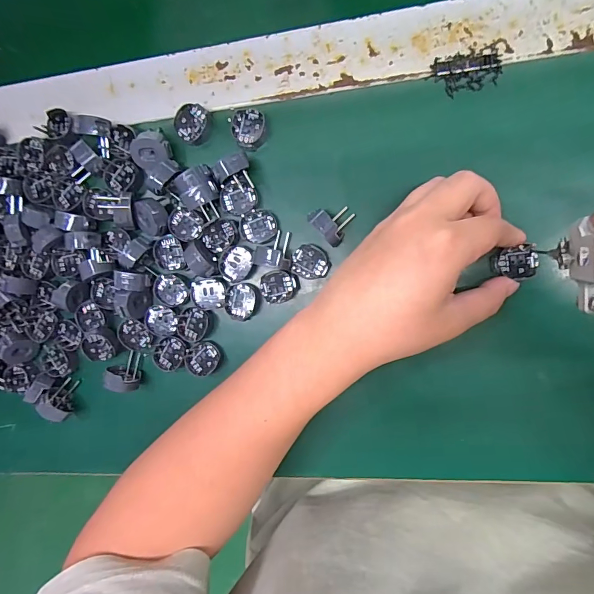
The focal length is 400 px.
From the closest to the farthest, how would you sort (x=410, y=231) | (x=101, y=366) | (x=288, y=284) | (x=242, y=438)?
(x=410, y=231) < (x=242, y=438) < (x=288, y=284) < (x=101, y=366)

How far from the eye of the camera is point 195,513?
262 millimetres

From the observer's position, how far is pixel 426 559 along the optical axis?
0.902ft

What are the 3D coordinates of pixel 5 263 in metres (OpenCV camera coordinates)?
(-0.249, -0.028, 0.340)

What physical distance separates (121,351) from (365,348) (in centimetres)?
21.5

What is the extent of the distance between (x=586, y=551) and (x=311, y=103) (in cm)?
39.1

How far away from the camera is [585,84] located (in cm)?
26.5

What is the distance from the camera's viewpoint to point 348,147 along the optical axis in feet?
0.97

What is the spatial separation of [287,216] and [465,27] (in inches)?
7.04

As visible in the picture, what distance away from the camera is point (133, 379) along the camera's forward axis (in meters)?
0.33

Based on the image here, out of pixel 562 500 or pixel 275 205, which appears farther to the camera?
pixel 562 500

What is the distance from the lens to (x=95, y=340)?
0.33 metres

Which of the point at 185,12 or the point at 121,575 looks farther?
the point at 185,12

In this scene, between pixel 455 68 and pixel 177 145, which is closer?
pixel 455 68

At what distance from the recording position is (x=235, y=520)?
11.15 inches

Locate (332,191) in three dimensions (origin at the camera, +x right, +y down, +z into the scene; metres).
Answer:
(0.027, -0.081, 0.303)

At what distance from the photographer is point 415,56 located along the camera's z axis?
0.28 meters

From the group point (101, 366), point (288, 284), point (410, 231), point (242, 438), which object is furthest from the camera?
point (101, 366)

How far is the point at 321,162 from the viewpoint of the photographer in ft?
0.99

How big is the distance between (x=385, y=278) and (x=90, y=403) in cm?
28.5

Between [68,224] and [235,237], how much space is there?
134 mm

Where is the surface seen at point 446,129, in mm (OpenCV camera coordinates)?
(108, -120, 286)

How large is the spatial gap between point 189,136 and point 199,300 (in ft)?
0.41
